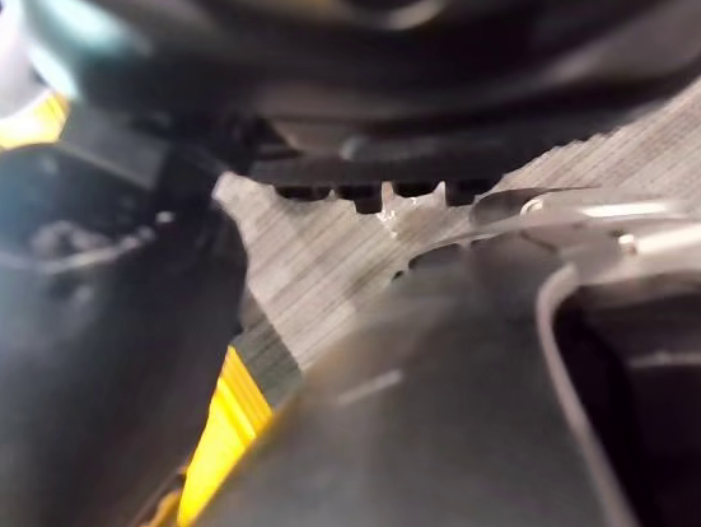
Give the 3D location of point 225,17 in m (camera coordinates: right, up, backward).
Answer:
(-0.013, 0.026, -0.040)

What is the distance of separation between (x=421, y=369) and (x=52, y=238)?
0.169 ft

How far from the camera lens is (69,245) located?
0.040 meters

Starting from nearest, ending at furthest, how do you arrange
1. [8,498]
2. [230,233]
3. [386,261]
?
[8,498] → [230,233] → [386,261]

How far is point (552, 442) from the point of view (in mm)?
45

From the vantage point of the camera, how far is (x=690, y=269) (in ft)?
0.222

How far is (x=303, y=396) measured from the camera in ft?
0.238

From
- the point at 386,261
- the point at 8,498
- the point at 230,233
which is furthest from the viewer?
the point at 386,261

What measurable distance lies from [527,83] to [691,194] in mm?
562

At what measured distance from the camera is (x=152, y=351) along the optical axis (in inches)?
1.89

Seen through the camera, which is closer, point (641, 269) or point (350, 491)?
point (350, 491)

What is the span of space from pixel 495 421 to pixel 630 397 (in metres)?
0.016

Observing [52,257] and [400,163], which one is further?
[400,163]

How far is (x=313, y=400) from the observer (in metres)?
0.067

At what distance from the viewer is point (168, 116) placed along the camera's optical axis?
4.7cm

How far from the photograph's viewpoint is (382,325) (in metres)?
0.086

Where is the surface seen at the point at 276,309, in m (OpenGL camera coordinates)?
(-0.132, -0.084, -0.679)

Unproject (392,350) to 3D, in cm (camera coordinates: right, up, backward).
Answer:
(0.8, -1.6, -6.9)

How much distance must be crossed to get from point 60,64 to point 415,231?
548 mm

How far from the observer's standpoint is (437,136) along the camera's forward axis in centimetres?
5.9

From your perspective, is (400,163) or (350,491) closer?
(350,491)

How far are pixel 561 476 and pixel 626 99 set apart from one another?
50 mm

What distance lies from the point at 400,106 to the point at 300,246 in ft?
1.984
